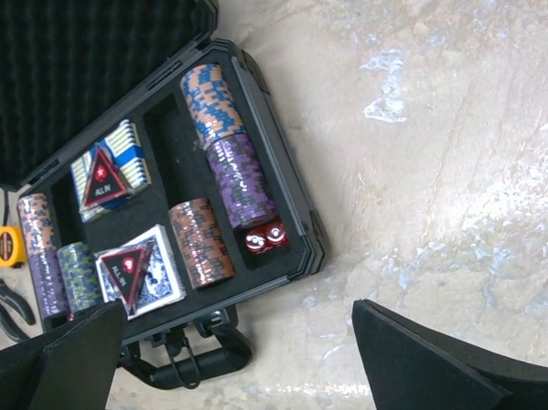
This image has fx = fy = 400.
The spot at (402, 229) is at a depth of 30.8 cm.
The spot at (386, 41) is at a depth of 32.0 cm.
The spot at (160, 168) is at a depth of 35.3 cm.
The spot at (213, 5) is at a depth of 32.4 cm.
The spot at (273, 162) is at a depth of 30.2 cm.
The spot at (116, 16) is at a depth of 33.9 cm.
